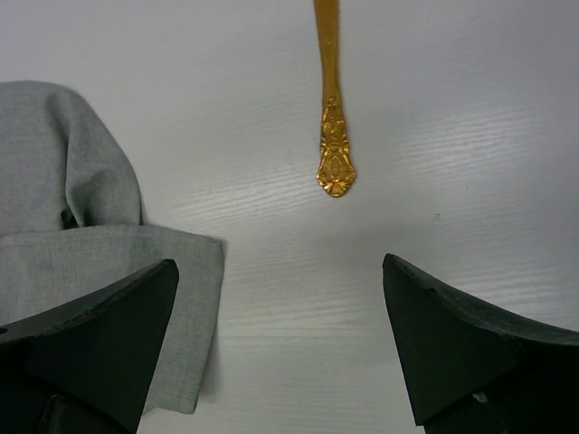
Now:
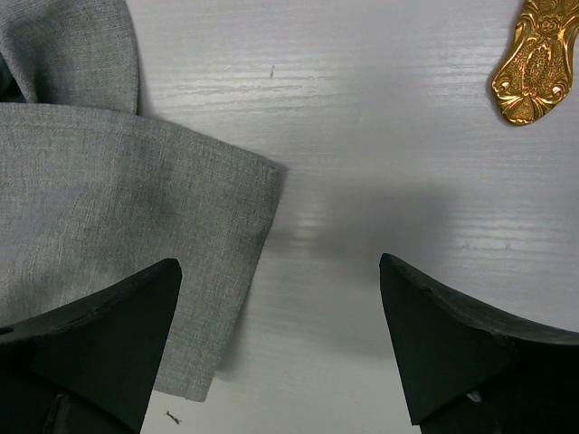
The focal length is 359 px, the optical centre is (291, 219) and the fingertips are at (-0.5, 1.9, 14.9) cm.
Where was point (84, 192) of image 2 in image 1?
[110, 273]
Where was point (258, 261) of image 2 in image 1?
[219, 304]
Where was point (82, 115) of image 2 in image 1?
[109, 229]
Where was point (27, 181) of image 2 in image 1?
[78, 273]
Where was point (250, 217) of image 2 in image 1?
[210, 276]
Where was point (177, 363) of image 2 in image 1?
[172, 384]
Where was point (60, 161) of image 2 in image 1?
[97, 258]
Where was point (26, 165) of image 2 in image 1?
[78, 264]
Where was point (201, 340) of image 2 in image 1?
[187, 365]
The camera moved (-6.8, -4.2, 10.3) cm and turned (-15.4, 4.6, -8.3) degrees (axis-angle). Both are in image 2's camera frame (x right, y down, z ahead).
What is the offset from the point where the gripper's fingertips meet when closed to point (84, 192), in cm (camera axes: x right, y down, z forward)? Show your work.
Match in image 1: (110, 273)
Lens distortion: small
With the camera's turn undone = (110, 273) rotated by (15.4, -4.6, 8.3) degrees = (72, 146)
Shift in y = 146 - 192 = -46 px
Pixels from centre = 146 - 219 = -73 px
Depth = (focal length * move down - pixels from centre * move ahead) / shift = (359 * (-4.2) - (-73) * 10.3) / (-46) = (-1507.8 - (-751.9)) / (-46) = -755.9 / (-46) = 16.4 cm
Right of the camera = (x - centre x) * depth / focal length = (84 - 291) * 16.4 / 359 = -9.5 cm
Down from the camera = (y - centre y) * depth / focal length = (192 - 219) * 16.4 / 359 = -1.2 cm
From the fingertips = (right, down, depth) - fingertips = (-9.5, -1.2, 16.4) - (-0.5, 1.9, 14.9) = (-9.0, -3.1, 1.5) cm
If I closed now, would that point be between the fingertips? no
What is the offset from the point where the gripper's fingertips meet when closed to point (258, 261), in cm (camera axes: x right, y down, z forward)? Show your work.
Match in image 1: (219, 304)
Lens distortion: small
With the camera's turn undone = (219, 304) rotated by (15.4, -4.6, 8.3) degrees = (186, 194)
Shift in x = 186 - 258 = -72 px
Pixels from centre = 186 - 291 = -105 px
Depth = (focal length * move right - pixels from centre * move ahead) / shift = (359 * (-6.8) - (-105) * 10.3) / (-72) = (-2441.2 - (-1081.5)) / (-72) = -1359.7 / (-72) = 18.9 cm
Right of the camera = (x - centre x) * depth / focal length = (258 - 291) * 18.9 / 359 = -1.7 cm
Down from the camera = (y - centre y) * depth / focal length = (261 - 219) * 18.9 / 359 = 2.2 cm
From the fingertips = (right, down, depth) - fingertips = (-1.7, 2.2, 18.9) - (-0.5, 1.9, 14.9) = (-1.2, 0.3, 4.0) cm
If I closed now, would that point be between the fingertips? no
